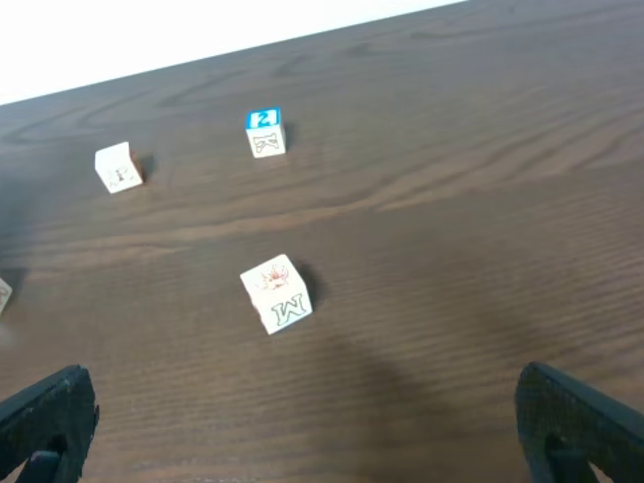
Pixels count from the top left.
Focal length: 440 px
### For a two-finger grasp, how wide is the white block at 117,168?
Approximately 3.4 cm.

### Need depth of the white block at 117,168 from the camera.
Approximately 37.6 cm.

